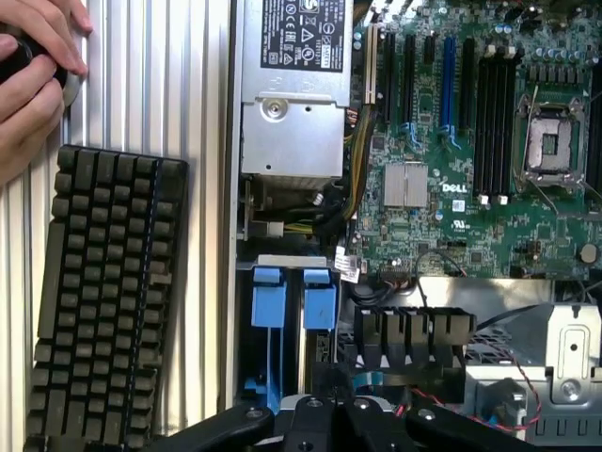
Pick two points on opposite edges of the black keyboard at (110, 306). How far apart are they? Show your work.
Physical span ≈ 12.1 cm
Edges: (42, 298), (167, 314)
Span in pixels = sqrt((167 - 42)^2 + (314 - 298)^2) = 126 px
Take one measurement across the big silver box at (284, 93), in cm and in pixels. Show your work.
Physical span ≈ 6.6 cm
Edges: (242, 92), (349, 95)
Span in pixels = sqrt((349 - 242)^2 + (95 - 92)^2) = 107 px
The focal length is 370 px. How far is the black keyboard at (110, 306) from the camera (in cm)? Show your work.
Distance from the camera = focal length * physical span / span in pixels = 370 * 12.1 / 126 = 35.5 cm
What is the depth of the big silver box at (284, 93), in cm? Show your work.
Distance from the camera = focal length * physical span / span in pixels = 370 * 6.6 / 107 = 22.8 cm
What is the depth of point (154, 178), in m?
0.36
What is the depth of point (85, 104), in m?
0.39
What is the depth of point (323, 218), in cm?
32.1
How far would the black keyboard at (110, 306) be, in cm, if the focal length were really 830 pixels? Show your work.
Distance from the camera = focal length * physical span / span in pixels = 830 * 12.1 / 126 = 79.7 cm
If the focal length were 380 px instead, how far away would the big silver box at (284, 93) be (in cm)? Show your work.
Distance from the camera = focal length * physical span / span in pixels = 380 * 6.6 / 107 = 23.4 cm
